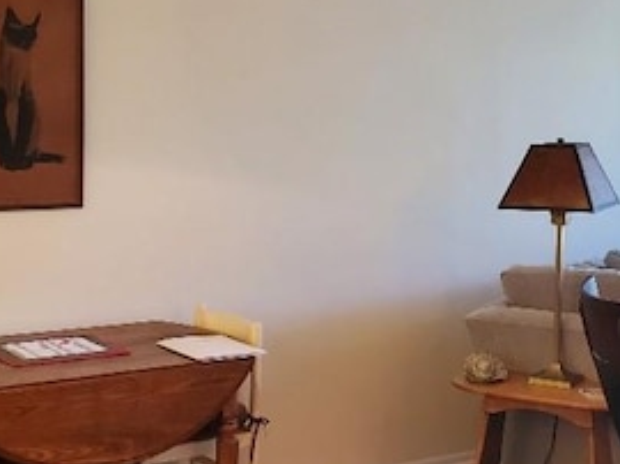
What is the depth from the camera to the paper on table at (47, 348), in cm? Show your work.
Opposite edges: (5, 352), (104, 344)
Real size across the view ≈ 27.1 cm
Size in pixels = √((104 - 5)² + (352 - 344)²) = 99 px
Focal length ≈ 1150 px
Distance = focal length · real size / size in pixels = 1150 · 27.1 / 99 = 314.8 cm
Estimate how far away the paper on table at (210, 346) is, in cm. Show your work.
Opposite edges: (160, 347), (261, 348)
Real size across the view ≈ 27.8 cm
Size in pixels = √((261 - 160)² + (348 - 347)²) = 101 px
Distance = focal length · real size / size in pixels = 1150 · 27.8 / 101 = 316.5 cm
